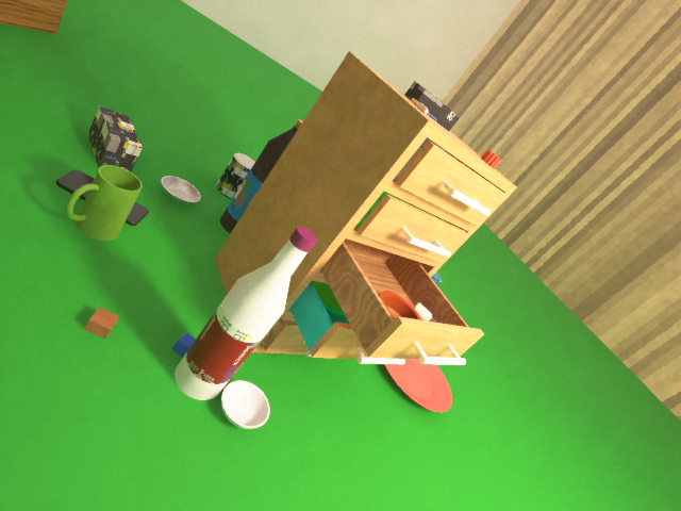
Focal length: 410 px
Give me the direct distance from the block at (x=101, y=323) to the bowl at (x=180, y=190).
A: 103 cm B: 216 cm C: 49 cm D: 23 cm
Answer:
C: 49 cm
Give me the direct distance from the spot at (x=237, y=157) to the mug at (x=105, y=202).
A: 201 cm B: 95 cm C: 45 cm D: 423 cm
Answer:
C: 45 cm
Give me the direct distance from the plate at (x=422, y=383) to the spot at (x=246, y=338).
A: 207 cm B: 33 cm C: 60 cm D: 112 cm
Answer:
C: 60 cm
Give me the direct distance from the spot at (x=196, y=378) to the spot at (x=447, y=309).
A: 26 cm B: 44 cm C: 73 cm
Answer:
B: 44 cm
Give me the direct distance from the spot at (x=538, y=472) to the spot at (x=467, y=393).
A: 25 cm B: 13 cm
Answer:
A: 25 cm
How far away does the plate at (x=422, y=383) sit from the point where this was shot?
A: 101 cm B: 780 cm C: 395 cm D: 200 cm
Answer:
A: 101 cm
